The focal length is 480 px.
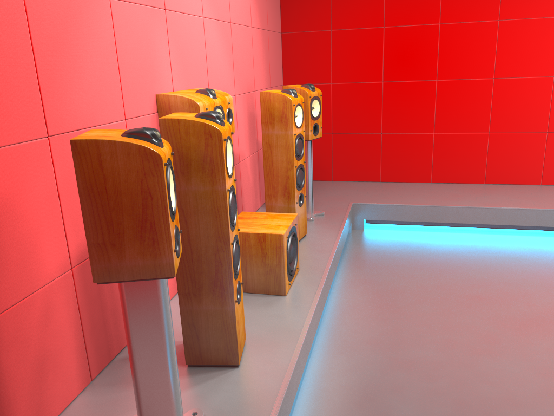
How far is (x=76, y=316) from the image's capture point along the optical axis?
185 centimetres

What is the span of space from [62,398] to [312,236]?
6.78 feet

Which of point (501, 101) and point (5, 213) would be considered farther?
point (501, 101)

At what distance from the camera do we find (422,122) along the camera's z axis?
4684 mm

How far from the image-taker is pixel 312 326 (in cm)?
243

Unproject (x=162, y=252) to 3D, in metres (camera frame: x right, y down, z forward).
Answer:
(-0.32, 0.12, 1.34)

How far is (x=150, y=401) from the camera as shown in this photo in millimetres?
1557

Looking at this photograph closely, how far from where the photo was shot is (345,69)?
471 cm

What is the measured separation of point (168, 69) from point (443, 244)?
259 cm

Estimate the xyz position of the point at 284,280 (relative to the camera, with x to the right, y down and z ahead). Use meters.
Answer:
(0.04, 0.39, 2.58)

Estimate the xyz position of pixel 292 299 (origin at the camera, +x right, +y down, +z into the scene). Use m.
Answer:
(0.08, 0.49, 2.57)

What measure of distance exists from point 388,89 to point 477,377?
310 cm

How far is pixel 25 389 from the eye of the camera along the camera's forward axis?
1.61 metres

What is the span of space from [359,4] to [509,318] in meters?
3.14

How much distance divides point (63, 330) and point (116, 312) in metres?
0.34

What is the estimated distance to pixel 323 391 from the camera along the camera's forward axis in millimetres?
2226

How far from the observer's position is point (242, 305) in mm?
2122

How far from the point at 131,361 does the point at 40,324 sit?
1.32ft

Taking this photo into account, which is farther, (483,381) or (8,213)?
(483,381)

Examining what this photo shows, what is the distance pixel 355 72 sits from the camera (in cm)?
470

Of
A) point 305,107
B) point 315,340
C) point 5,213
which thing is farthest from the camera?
point 305,107

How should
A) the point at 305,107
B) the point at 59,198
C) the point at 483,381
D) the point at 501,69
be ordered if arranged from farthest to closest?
the point at 501,69
the point at 305,107
the point at 483,381
the point at 59,198

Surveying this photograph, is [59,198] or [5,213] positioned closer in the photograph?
[5,213]
